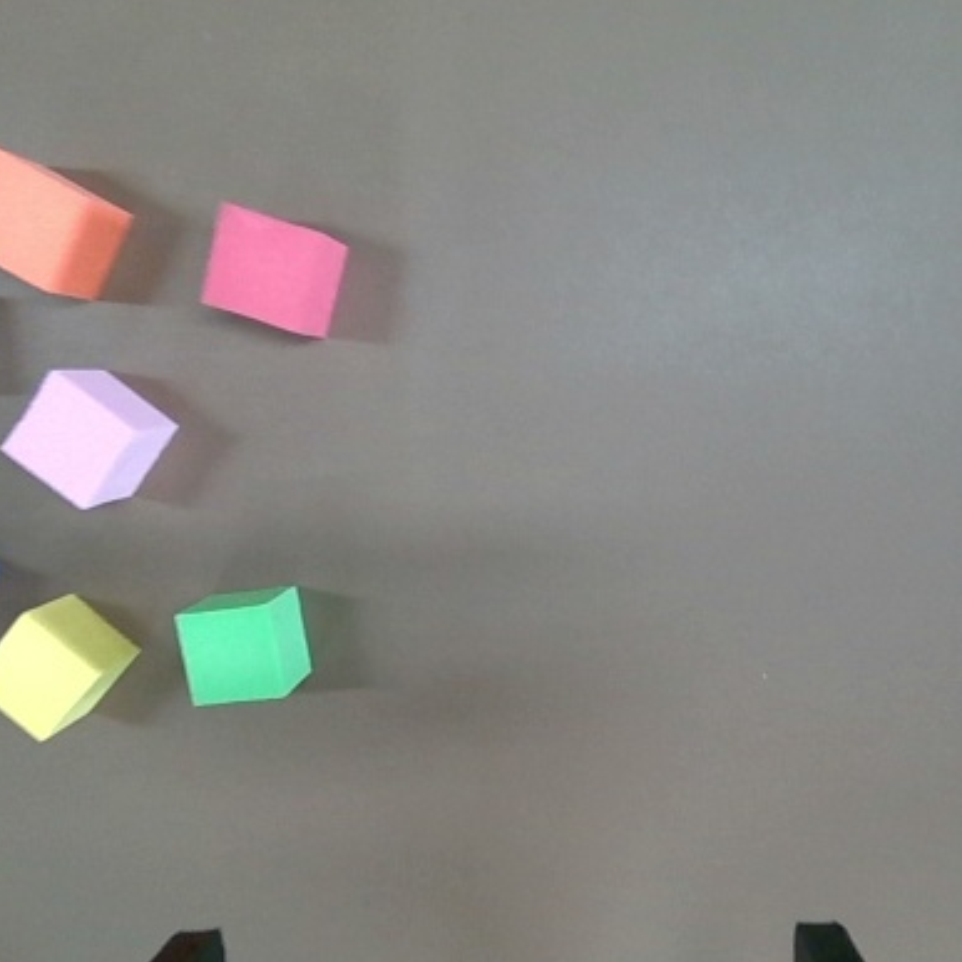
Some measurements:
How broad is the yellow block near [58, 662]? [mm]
83 mm
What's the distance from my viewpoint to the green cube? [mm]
601 mm
